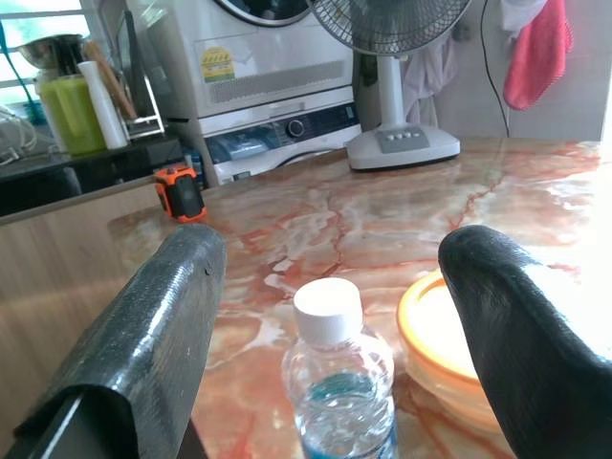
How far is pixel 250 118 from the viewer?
114.3 centimetres

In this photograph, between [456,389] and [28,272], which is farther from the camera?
[28,272]

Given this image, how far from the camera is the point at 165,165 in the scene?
113.1 centimetres

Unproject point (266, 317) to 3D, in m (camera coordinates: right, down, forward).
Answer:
(-0.043, 0.093, 0.398)

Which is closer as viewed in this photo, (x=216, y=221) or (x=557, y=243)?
(x=557, y=243)

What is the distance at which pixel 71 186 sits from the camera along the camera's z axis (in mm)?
1019

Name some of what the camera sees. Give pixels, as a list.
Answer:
- bottle (339, 392)

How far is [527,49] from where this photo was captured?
89.6cm

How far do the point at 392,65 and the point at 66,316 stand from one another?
108.9 cm

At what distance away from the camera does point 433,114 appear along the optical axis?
3.919ft

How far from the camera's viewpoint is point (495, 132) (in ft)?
3.504

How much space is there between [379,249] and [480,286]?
1.361 ft

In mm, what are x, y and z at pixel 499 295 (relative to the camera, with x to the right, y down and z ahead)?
(37, 13, 74)

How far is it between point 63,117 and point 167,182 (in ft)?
1.981

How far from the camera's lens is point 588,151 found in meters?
0.720

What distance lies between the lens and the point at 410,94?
115.0cm

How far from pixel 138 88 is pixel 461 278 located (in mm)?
1225

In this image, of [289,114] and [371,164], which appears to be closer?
[371,164]
